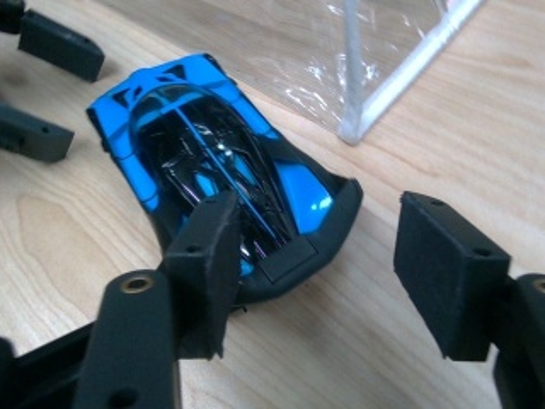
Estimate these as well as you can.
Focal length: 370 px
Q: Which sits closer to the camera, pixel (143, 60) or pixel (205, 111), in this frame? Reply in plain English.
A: Of pixel (143, 60) and pixel (205, 111), the shallower in depth is pixel (205, 111).
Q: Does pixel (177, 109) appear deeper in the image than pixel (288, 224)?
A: yes
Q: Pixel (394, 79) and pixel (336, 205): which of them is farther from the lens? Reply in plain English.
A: Of pixel (394, 79) and pixel (336, 205), the camera is farther from pixel (394, 79).
